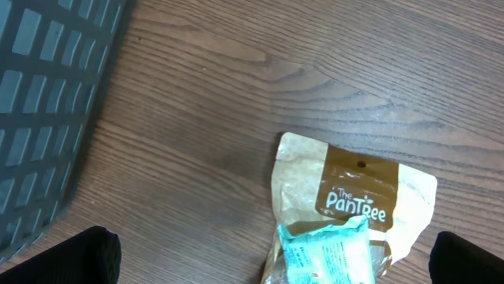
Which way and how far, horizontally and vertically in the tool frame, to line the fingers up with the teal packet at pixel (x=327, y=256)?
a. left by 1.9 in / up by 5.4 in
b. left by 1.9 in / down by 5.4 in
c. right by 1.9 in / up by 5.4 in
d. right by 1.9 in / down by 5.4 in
d.
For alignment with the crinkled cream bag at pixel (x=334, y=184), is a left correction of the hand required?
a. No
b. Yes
a.
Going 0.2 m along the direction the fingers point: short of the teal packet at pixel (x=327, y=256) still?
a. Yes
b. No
b.
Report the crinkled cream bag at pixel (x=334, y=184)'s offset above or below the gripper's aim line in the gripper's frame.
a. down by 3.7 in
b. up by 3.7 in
a.
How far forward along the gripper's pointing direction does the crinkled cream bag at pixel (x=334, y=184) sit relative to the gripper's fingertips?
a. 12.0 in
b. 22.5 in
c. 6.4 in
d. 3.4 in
c.
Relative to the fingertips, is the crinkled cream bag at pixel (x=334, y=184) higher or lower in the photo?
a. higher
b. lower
a.
